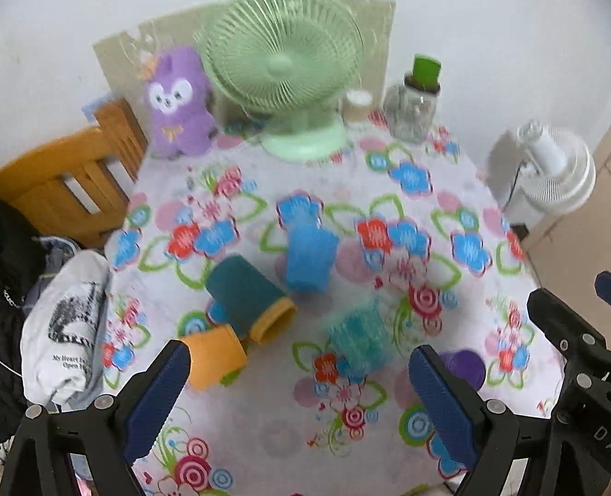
Question: So how far away from us is the orange cup at (214, 355) in this picture (cm)? Reply in plain English.
Answer: Maybe 28.1 cm.

Question: Which one is farther, camera-wise: the blue cup at (310, 257) or the surface at (202, 120)? Reply in plain English.
Answer: Probably the surface at (202, 120).

Question: From where the camera stands, is the green fan at (284, 58) or the green lid at (427, 71) closer? Reply in plain English.
Answer: The nearer one is the green fan.

